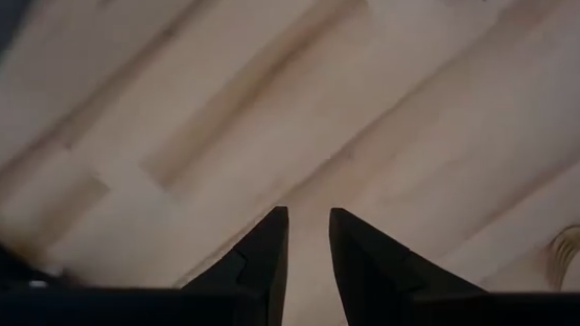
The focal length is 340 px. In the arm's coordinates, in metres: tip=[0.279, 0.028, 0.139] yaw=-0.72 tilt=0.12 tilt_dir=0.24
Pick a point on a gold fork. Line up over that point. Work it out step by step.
Gold fork: at (574, 239)
Going straight down, the gripper lands at: (282, 142)
Offset right in the image ~ 0.267 m
Offset up in the image ~ -0.095 m
Image right, in the arm's axes = (cos(yaw), sin(yaw)) = (cos(-0.72), sin(-0.72)) = (0.752, -0.659)
Image up, in the arm's axes = (-sin(yaw), cos(yaw)) = (0.659, 0.752)
Move = offset right * image right + offset up * image up = 0.267 * (0.752, -0.659) + (-0.095) * (0.659, 0.752) = (0.138, -0.247) m
Goal = tip + move = (0.279, 0.028) + (0.138, -0.247) = (0.417, -0.219) m
Length of the move = sqrt(0.138**2 + (-0.247)**2) = 0.283 m
Lined up to begin with (within 0.02 m)? 0.283 >= 0.02, so no
